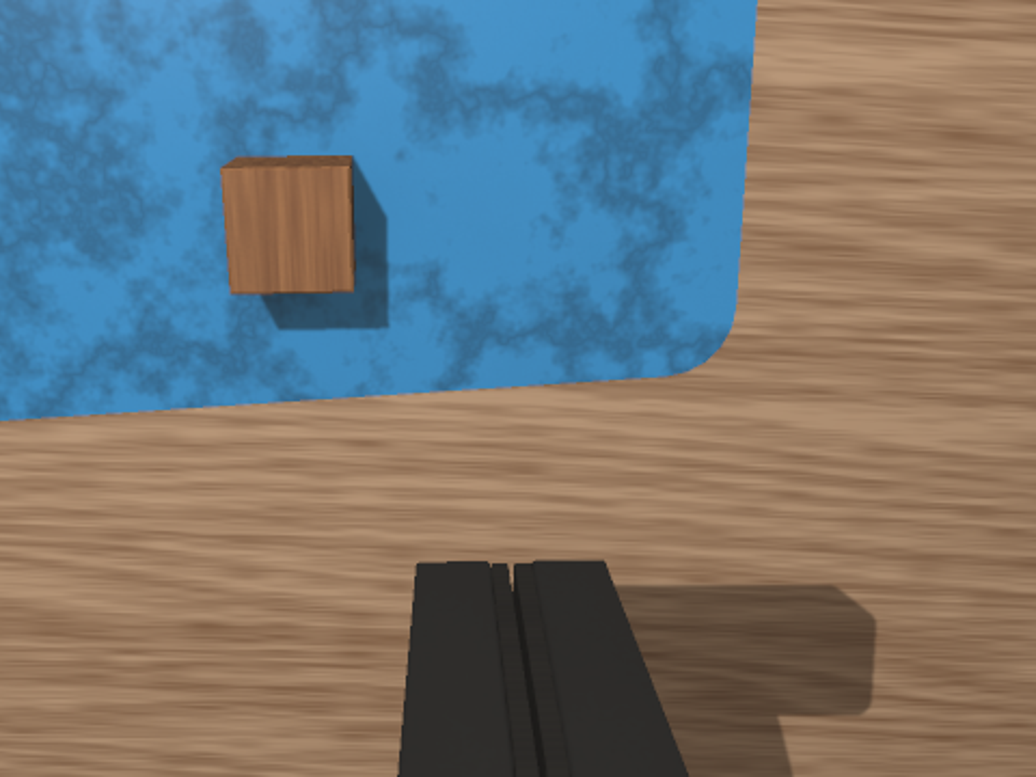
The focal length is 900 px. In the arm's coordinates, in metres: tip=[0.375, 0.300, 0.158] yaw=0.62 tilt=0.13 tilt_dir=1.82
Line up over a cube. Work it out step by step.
Cube: at (290, 223)
Spot straight below the gripper: (437, 338)
Gap right in the image ≈ -0.032 m
Gap up in the image ≈ 0.034 m
Image right, in the arm's axes = (cos(yaw), sin(yaw)) = (cos(0.62), sin(0.62)) = (0.814, 0.581)
Image up, in the arm's axes = (-sin(yaw), cos(yaw)) = (-0.581, 0.814)
Move = gap right * image right + gap up * image up = -0.032 * (0.814, 0.581) + 0.034 * (-0.581, 0.814) = (-0.046, 0.009) m
Target = tip + move = (0.375, 0.300) + (-0.046, 0.009) = (0.329, 0.309) m
Distance to move = sqrt((-0.046)^2 + 0.009^2) = 0.047 m
Lined up to begin with (within 0.02 m)? 0.047 >= 0.02, so no
